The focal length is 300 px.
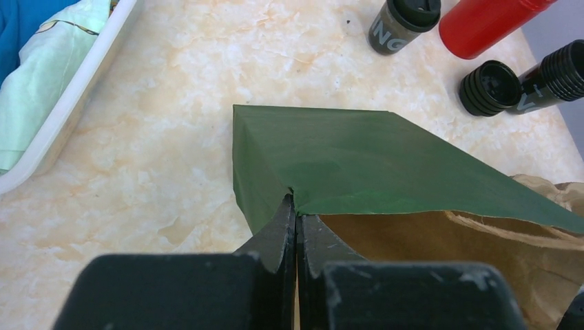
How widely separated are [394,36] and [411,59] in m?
0.096

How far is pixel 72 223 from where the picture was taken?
0.336m

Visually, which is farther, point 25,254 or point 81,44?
point 25,254

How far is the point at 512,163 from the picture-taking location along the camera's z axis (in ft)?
1.803

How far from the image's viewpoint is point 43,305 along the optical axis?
1.021ft

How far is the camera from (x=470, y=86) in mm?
520

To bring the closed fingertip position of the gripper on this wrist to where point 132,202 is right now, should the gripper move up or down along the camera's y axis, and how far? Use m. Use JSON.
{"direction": "down", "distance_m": 0.026}

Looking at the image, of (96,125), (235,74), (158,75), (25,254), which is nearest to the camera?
(25,254)

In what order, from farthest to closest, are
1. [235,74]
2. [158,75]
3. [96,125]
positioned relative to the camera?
1. [235,74]
2. [158,75]
3. [96,125]

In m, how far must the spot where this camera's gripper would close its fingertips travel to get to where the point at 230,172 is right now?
0.266

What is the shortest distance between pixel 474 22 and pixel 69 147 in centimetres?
65.3

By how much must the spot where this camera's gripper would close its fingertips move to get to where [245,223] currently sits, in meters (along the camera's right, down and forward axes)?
(-0.067, 0.058, 0.241)

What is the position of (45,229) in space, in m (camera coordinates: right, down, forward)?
(-0.280, 0.072, 0.327)

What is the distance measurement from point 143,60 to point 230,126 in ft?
0.489

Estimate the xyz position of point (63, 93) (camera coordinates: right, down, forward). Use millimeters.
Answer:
(-220, -67, 276)

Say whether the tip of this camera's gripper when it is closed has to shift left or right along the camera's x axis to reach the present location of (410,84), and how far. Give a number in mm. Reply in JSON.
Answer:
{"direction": "right", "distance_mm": 202}

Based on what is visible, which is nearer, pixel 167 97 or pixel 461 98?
pixel 167 97

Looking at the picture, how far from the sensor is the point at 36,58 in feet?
0.849

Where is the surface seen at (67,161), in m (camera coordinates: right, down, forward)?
(-0.272, -0.005, 0.350)

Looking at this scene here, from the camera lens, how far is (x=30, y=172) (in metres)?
0.250

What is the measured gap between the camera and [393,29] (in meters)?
0.456

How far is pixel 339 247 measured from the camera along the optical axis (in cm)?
8.6

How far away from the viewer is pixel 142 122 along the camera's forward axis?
385 mm

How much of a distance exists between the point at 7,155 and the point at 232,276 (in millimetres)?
318

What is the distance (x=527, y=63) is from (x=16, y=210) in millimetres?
905

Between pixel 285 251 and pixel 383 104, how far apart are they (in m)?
0.460

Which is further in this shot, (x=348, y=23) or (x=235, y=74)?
(x=348, y=23)
